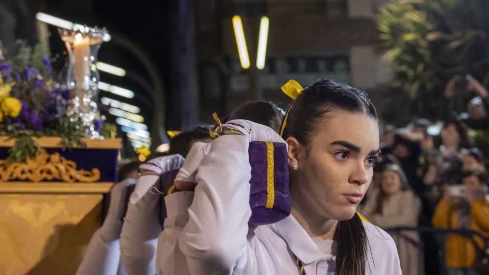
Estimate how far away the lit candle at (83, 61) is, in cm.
523.0
